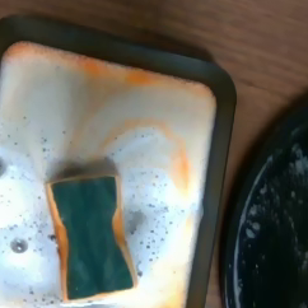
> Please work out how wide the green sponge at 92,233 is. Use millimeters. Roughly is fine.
My estimate is 46 mm.
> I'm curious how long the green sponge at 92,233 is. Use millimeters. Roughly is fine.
close to 88 mm
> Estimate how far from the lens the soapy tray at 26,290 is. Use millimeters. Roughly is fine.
It's 313 mm away.
